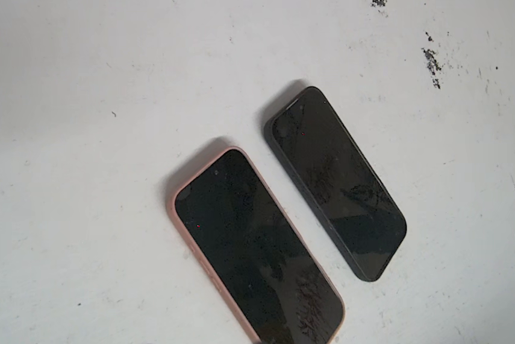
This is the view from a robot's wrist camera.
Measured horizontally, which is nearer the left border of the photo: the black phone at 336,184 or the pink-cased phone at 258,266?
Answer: The pink-cased phone.
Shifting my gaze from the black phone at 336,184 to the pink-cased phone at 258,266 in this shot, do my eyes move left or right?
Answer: Left.
